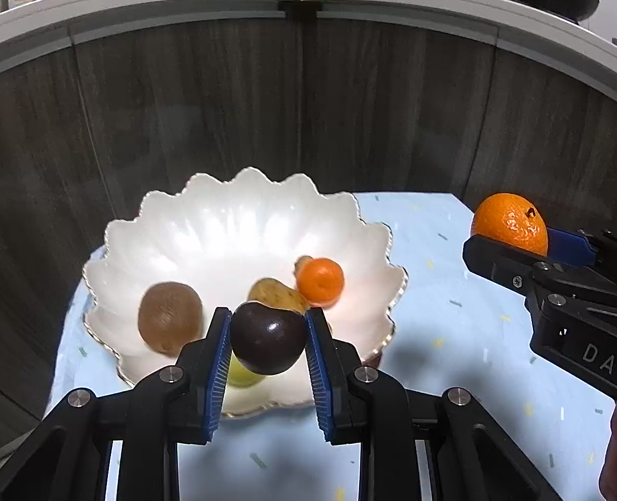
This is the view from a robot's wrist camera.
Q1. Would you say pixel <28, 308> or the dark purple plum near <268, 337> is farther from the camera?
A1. pixel <28, 308>

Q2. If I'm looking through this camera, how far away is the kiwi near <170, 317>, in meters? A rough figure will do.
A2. 0.22 m

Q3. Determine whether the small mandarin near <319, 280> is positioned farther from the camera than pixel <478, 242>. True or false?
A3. true

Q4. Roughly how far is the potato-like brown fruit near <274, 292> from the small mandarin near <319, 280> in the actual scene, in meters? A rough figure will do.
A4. 0.04 m

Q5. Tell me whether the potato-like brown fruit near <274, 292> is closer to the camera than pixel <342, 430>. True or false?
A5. false

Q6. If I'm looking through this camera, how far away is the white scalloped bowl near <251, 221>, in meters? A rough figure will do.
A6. 0.36 m

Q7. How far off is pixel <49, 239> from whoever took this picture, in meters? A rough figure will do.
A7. 0.34 m

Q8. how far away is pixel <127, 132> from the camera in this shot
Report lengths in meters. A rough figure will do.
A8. 0.37 m

